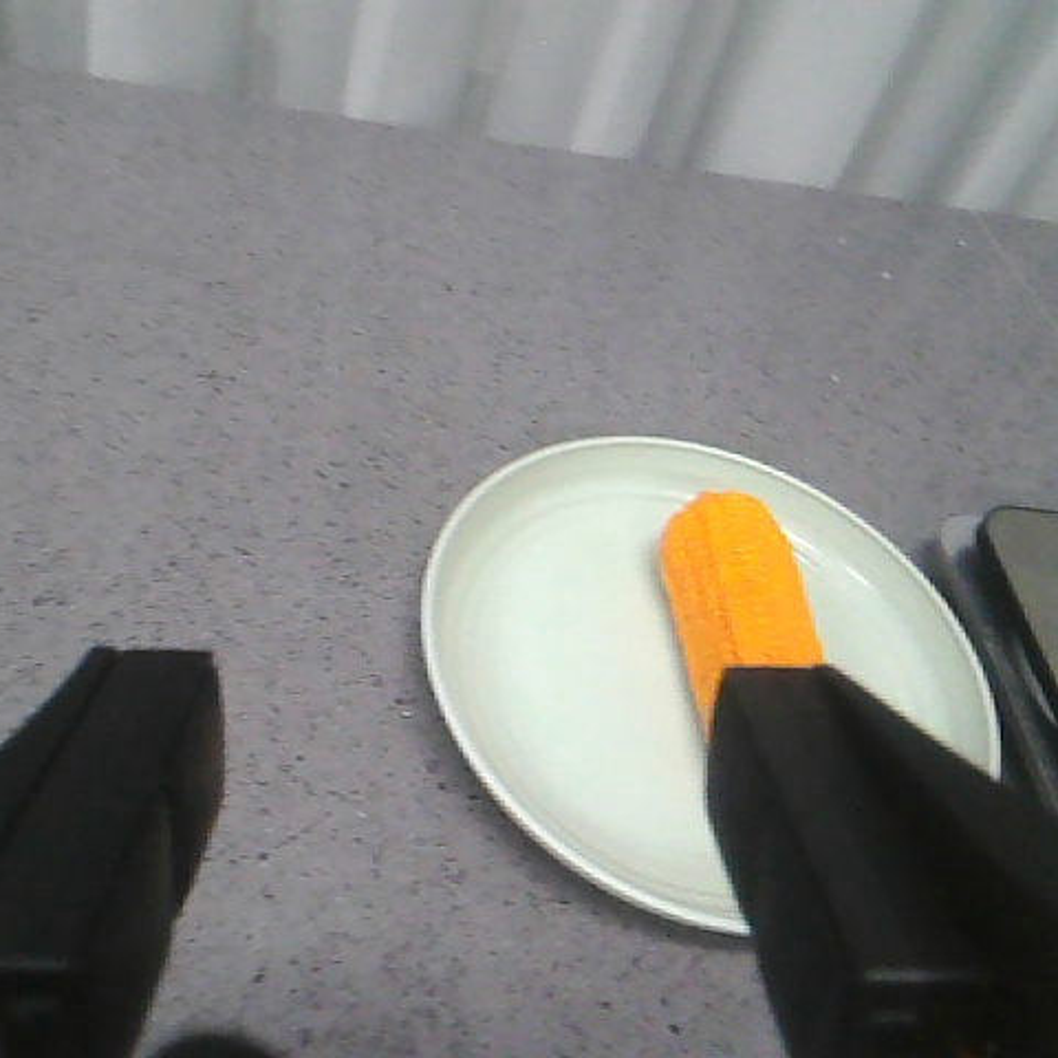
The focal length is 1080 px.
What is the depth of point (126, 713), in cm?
9.7
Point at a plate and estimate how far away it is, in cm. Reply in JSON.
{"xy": [556, 677], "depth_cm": 37.0}
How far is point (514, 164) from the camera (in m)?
0.650
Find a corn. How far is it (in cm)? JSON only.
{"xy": [732, 583], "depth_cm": 36.2}
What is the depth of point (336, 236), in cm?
55.3
